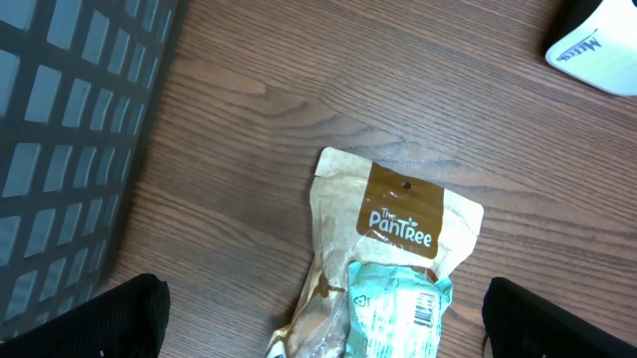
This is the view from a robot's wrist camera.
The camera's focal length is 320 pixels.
Input: How far is it, along the gripper's heading, from the fingertips to the brown snack bag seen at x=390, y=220?
Output: about 146 millimetres
Input: Could you tell me the side and height adjustment to line the gripper up with the barcode seen at x=425, y=301?
Output: right by 79 millimetres, down by 113 millimetres
Input: How far to go forward till I'm level with the barcode seen at x=425, y=301?
Output: about 103 millimetres
Input: Would a move to the left bring the gripper in line with the brown snack bag? Yes or no?
Output: no
